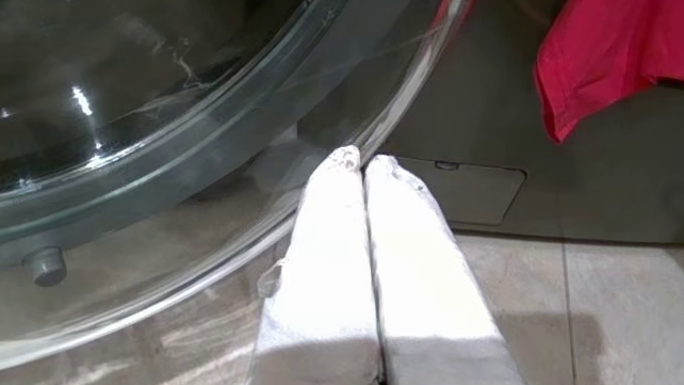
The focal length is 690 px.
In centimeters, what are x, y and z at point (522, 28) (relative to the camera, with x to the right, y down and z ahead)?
(13.7, -12.5, 54.7)

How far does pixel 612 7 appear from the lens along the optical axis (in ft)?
1.639

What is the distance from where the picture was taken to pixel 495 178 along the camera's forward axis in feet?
2.335

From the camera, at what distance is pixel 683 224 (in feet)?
2.560

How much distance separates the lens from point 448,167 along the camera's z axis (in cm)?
70.0

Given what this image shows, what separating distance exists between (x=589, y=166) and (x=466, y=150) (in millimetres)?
122

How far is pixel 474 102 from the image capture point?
2.031 ft

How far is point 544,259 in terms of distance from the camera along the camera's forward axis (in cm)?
81.6

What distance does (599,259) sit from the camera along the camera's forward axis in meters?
0.821

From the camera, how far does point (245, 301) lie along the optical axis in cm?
76.1

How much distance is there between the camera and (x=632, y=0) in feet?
1.634

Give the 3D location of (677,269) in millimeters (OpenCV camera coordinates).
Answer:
(386, 90, 822)

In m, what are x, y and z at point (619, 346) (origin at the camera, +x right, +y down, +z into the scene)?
(0.300, 0.168, 0.765)

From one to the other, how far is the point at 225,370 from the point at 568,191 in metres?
0.402
